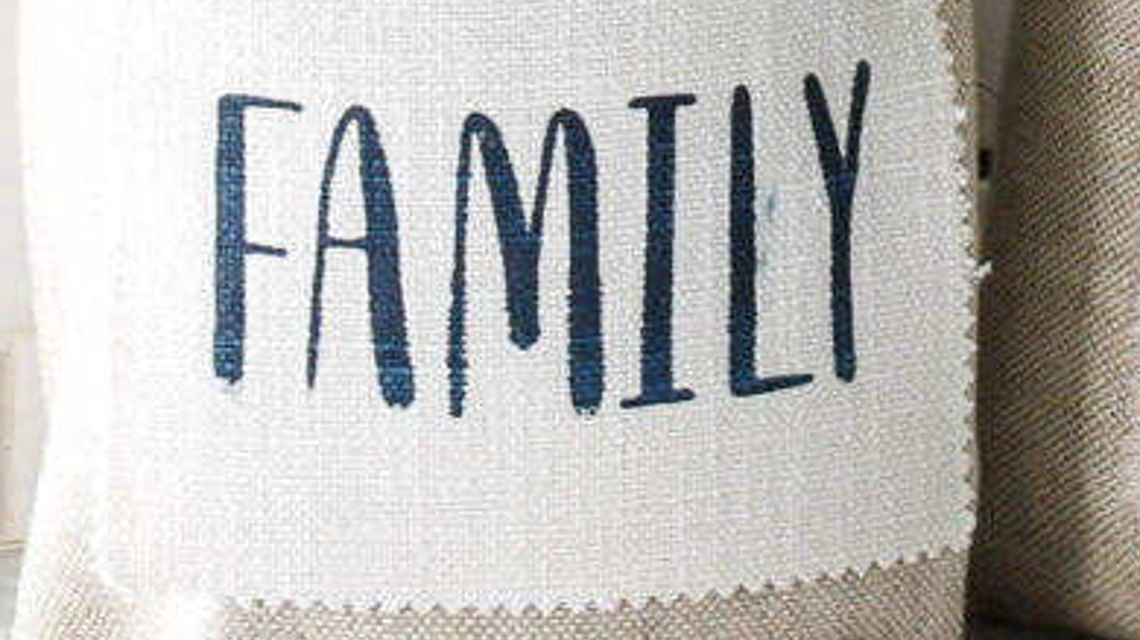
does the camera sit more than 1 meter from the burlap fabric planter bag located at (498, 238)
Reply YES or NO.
NO.
